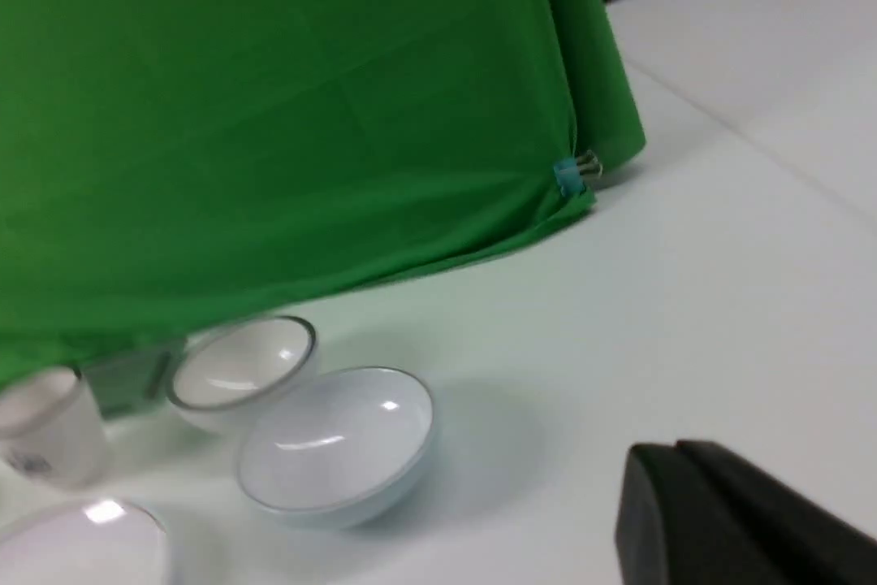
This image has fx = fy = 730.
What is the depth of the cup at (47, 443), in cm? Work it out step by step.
Real size ≈ 8.7 cm
Edge pixels: (19, 379), (67, 488)
Size in pixels = √((67 - 19)² + (488 - 379)²) = 119 px
Depth = focal length · real size / size in pixels = 730 · 8.7 / 119 = 53.4 cm
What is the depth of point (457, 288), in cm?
64.4
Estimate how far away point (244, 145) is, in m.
0.628
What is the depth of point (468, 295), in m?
0.627
